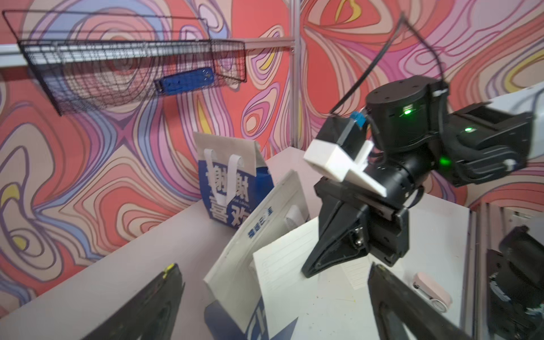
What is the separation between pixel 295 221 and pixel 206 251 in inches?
12.97

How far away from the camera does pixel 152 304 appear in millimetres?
73

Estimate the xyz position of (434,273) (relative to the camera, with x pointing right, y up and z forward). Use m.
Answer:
(0.364, -0.226, 0.429)

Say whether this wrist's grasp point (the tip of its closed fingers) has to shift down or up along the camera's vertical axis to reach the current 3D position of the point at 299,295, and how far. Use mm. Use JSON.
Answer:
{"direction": "down", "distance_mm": 80}

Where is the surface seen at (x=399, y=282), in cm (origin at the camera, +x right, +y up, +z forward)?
(5.3, -4.5, 7.9)

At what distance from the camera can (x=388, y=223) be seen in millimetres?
190

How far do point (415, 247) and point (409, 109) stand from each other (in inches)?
17.28

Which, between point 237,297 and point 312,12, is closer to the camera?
point 237,297

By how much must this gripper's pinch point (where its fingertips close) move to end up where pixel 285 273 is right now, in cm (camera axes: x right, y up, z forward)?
(1.2, -4.6, 8.9)

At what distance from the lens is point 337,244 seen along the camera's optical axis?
0.673 feet

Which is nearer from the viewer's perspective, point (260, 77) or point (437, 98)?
point (437, 98)

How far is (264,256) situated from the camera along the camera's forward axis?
0.165 m

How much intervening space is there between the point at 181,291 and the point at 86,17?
56.8 cm

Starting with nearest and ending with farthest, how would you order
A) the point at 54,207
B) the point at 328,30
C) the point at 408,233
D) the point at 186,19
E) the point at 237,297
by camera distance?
the point at 408,233, the point at 237,297, the point at 54,207, the point at 186,19, the point at 328,30

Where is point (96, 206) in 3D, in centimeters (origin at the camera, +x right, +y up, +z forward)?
(-45.3, -9.5, 48.7)

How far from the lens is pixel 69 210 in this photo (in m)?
0.449

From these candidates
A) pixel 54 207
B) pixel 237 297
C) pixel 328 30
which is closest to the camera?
pixel 237 297

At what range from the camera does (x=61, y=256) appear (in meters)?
0.457

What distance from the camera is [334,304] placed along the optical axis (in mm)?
390

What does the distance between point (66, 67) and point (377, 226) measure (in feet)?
2.008

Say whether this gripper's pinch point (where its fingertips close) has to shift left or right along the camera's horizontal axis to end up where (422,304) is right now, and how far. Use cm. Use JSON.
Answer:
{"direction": "right", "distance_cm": 5.4}

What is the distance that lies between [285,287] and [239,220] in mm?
339

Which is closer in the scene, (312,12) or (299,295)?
(299,295)

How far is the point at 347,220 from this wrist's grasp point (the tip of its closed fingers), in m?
0.121

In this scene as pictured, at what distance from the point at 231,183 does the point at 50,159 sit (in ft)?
1.261

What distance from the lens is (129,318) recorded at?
0.208 ft

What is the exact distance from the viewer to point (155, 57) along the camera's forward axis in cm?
49.0
